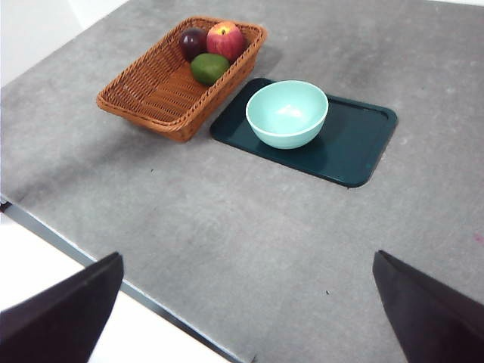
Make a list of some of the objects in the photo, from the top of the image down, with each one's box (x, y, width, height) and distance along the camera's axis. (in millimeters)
brown wicker basket: [97, 17, 170, 124], 644 mm
red apple: [206, 21, 41, 42], 602 mm
dark purple fruit: [178, 27, 29, 35], 632 mm
green avocado: [191, 53, 39, 32], 591 mm
dark green tray: [210, 78, 187, 110], 514 mm
mint green bowl: [246, 80, 83, 69], 546 mm

